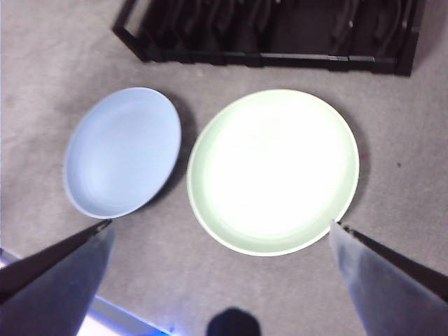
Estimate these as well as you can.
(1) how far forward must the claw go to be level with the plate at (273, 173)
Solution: Approx. 24.0 centimetres.
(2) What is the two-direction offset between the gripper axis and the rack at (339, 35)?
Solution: Right 13.6 centimetres, up 8.2 centimetres.
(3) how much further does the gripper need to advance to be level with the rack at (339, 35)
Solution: Approx. 30.6 centimetres.
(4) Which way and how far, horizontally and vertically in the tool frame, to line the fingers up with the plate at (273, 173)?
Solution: Right 5.4 centimetres, down 7.4 centimetres.
